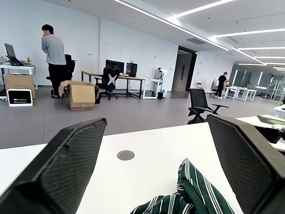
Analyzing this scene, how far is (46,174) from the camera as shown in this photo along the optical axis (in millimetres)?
49

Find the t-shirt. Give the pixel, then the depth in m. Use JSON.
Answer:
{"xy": [187, 191], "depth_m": 0.268}

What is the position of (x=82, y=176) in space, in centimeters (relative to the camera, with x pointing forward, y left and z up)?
(7.0, 3.4, -3.2)

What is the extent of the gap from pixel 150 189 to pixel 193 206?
101 mm

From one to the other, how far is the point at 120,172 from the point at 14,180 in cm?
33.6

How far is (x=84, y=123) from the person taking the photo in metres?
0.076

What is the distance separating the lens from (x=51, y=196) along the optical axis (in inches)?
1.99

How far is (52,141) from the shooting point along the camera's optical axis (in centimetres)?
6.1

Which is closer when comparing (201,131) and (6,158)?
(6,158)

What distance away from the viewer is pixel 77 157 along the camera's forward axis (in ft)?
0.215

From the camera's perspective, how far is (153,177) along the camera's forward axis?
1.149 feet

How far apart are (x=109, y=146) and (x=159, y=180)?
21.3 centimetres

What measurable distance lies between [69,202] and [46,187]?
0.017 metres

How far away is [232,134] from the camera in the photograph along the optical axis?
70mm

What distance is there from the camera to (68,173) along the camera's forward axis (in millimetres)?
60

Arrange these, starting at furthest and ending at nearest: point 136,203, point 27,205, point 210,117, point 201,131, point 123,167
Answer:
point 201,131, point 123,167, point 136,203, point 210,117, point 27,205

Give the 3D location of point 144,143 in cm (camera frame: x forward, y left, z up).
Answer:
(51.9, 1.0, -11.2)

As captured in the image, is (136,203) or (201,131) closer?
(136,203)
